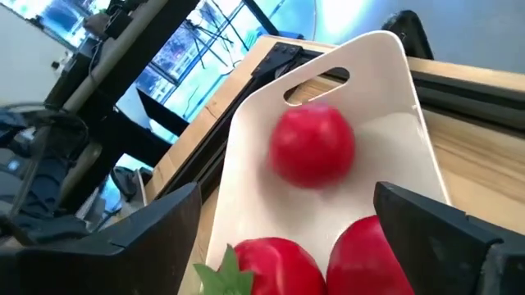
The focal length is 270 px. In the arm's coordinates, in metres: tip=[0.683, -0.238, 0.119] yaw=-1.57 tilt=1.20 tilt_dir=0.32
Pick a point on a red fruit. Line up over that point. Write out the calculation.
Red fruit: pixel (365, 273)
Where the gripper would land: (342, 229)
Error right in the image: about 0.009 m
Error up in the image: about -0.024 m
Image right, in the arm's axes = (cos(yaw), sin(yaw)) = (cos(-1.57), sin(-1.57)) = (0.001, -1.000)
Image up, in the arm's axes = (-sin(yaw), cos(yaw)) = (1.000, 0.001)
Move = error right * image right + error up * image up = 0.009 * (0.001, -1.000) + (-0.024) * (1.000, 0.001) = (-0.024, -0.009) m
Goal = tip + move = (0.683, -0.238) + (-0.024, -0.009) = (0.659, -0.247) m
Length of the move = sqrt((-0.024)^2 + (-0.009)^2) = 0.026 m
Lined up to begin with (within 0.02 m)? 0.026 >= 0.02, so no
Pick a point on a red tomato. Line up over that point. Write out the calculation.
Red tomato: pixel (312, 139)
Where the gripper would land: (342, 229)
Error right in the image: about -0.009 m
Error up in the image: about 0.069 m
Image right, in the arm's axes = (cos(yaw), sin(yaw)) = (cos(-1.57), sin(-1.57)) = (0.001, -1.000)
Image up, in the arm's axes = (-sin(yaw), cos(yaw)) = (1.000, 0.001)
Move = error right * image right + error up * image up = -0.009 * (0.001, -1.000) + 0.069 * (1.000, 0.001) = (0.069, 0.009) m
Goal = tip + move = (0.683, -0.238) + (0.069, 0.009) = (0.752, -0.229) m
Length of the move = sqrt(0.069^2 + 0.009^2) = 0.070 m
Lined up to begin with (within 0.02 m)? 0.070 >= 0.02, so no
